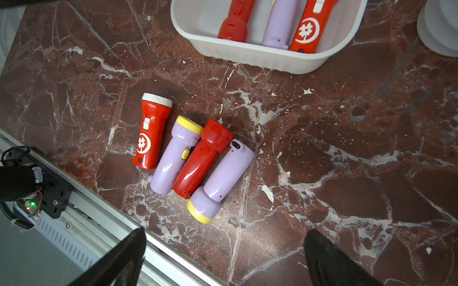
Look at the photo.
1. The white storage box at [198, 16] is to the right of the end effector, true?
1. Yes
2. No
2
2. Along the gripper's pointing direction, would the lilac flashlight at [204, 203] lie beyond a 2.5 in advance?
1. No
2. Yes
2
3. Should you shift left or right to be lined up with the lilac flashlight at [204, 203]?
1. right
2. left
2
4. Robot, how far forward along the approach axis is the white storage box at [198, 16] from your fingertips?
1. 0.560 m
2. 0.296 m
2
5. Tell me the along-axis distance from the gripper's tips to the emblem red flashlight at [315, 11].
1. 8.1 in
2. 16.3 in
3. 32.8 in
1
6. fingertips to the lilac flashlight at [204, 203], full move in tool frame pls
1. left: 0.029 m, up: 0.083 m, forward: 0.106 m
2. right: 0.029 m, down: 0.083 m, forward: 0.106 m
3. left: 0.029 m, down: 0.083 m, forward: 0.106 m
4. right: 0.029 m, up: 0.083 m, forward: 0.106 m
3
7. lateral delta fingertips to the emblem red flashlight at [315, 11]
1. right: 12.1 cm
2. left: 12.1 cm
1
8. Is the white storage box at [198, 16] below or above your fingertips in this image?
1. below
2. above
2
